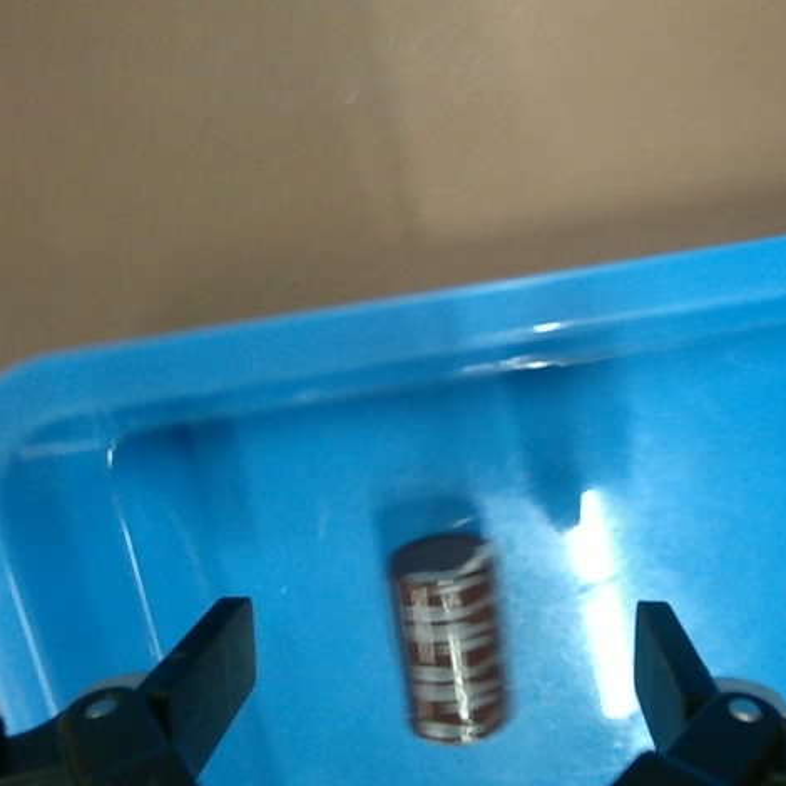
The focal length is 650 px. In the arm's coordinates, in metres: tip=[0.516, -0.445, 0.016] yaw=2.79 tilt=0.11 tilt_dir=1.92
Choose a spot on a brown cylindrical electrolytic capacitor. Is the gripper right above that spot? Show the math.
Brown cylindrical electrolytic capacitor: at (444, 572)
Going straight down, the gripper lands at: (444, 636)
Gap right in the picture ≈ 0.001 m
Gap up in the picture ≈ 0.022 m
Picture right, in the arm's axes = (cos(yaw), sin(yaw)) = (cos(2.79), sin(2.79)) = (-0.939, 0.344)
Picture up, in the arm's axes = (-sin(yaw), cos(yaw)) = (-0.344, -0.939)
Move = gap right · picture right + gap up · picture up = 0.001 · (-0.939, 0.344) + 0.022 · (-0.344, -0.939) = (-0.009, -0.020) m
New position = tip + move = (0.516, -0.445) + (-0.009, -0.020) = (0.507, -0.465) m
Length of the move = √((-0.009)² + (-0.020)²) = 0.022 m
Lined up (within 0.02 m)? 0.022 ≥ 0.02, so no
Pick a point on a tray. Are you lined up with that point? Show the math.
Tray: at (756, 435)
Going straight down, the gripper lands at: (444, 636)
Gap right in the picture ≈ 0.089 m
Gap up in the picture ≈ 0.044 m
Picture right, in the arm's axes = (cos(yaw), sin(yaw)) = (cos(2.79), sin(2.79)) = (-0.939, 0.344)
Picture up, in the arm's axes = (-sin(yaw), cos(yaw)) = (-0.344, -0.939)
Move = gap right · picture right + gap up · picture up = 0.089 · (-0.939, 0.344) + 0.044 · (-0.344, -0.939) = (-0.099, -0.011) m
New position = tip + move = (0.516, -0.445) + (-0.099, -0.011) = (0.417, -0.456) m
Length of the move = √((-0.099)² + (-0.011)²) = 0.100 m
Lined up (within 0.02 m)? 0.100 ≥ 0.02, so no
